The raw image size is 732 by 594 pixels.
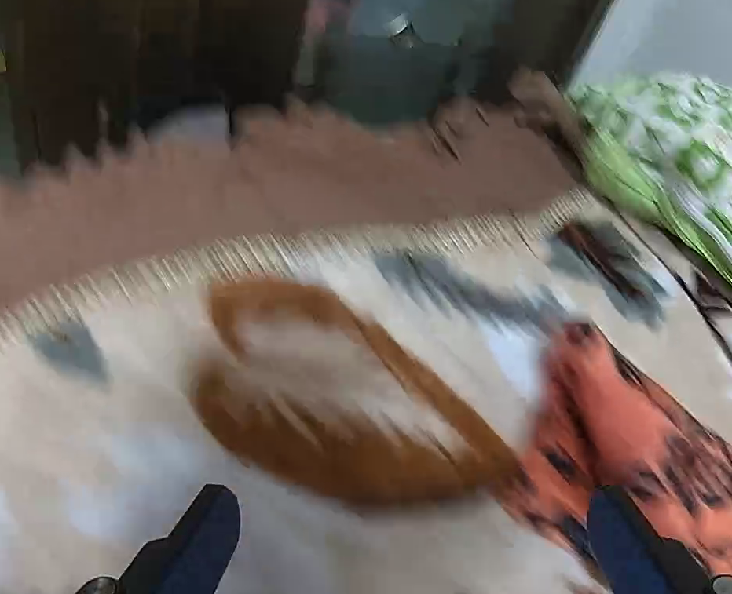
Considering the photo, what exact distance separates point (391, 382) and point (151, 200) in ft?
0.594

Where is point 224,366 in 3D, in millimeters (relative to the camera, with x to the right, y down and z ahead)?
(-65, 31, 213)

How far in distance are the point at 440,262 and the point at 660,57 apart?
87.4 centimetres

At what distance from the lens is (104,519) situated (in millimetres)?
158

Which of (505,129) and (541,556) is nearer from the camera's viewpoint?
(541,556)

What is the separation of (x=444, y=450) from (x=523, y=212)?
0.227m

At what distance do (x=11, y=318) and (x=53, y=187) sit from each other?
0.107 metres

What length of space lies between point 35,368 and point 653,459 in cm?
29.8

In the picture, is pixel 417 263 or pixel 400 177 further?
pixel 400 177

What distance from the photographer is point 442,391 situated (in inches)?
9.27

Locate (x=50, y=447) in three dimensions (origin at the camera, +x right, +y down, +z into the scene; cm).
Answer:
(-14.1, 6.0, 17.2)

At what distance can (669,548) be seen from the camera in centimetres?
7.0

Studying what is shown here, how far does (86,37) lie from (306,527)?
2.117 ft

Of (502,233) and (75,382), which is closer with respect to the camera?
(75,382)

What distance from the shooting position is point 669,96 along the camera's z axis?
363mm

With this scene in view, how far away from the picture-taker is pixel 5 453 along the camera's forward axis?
165 mm

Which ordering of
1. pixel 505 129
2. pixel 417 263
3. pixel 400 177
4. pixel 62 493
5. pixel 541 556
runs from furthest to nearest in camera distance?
1. pixel 505 129
2. pixel 400 177
3. pixel 417 263
4. pixel 541 556
5. pixel 62 493

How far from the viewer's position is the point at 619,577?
0.078 meters

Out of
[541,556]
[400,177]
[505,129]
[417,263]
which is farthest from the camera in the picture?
[505,129]

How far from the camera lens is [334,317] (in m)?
0.246

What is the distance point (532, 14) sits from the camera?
0.779 m

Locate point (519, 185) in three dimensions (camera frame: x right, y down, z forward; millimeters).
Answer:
(127, -97, 387)

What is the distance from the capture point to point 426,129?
0.391 meters
